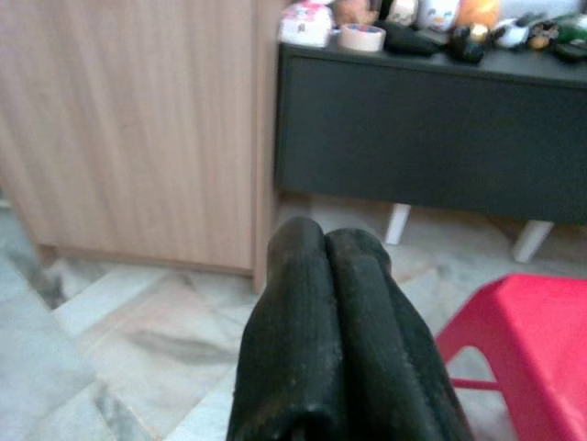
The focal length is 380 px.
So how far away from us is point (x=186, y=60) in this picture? About 588 millimeters
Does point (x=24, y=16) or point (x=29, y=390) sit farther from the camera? Point (x=29, y=390)
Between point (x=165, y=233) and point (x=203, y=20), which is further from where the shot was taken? Point (x=165, y=233)
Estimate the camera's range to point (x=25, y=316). About 842 millimeters
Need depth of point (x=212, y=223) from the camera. About 807 millimeters
